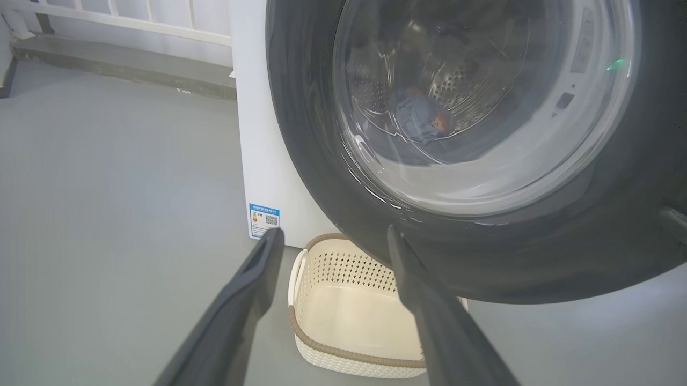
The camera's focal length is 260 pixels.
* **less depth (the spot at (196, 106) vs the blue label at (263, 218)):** The blue label at (263, 218)
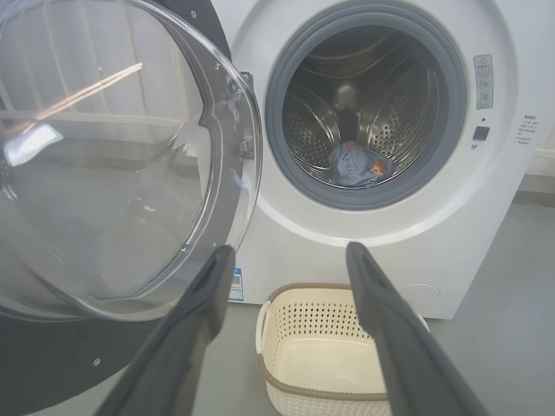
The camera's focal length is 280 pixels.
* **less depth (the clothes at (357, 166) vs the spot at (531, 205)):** The clothes at (357, 166)
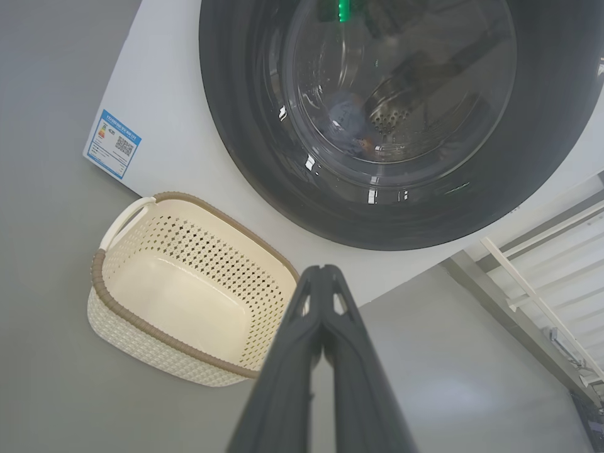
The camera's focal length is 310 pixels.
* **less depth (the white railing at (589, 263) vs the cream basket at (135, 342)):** The cream basket
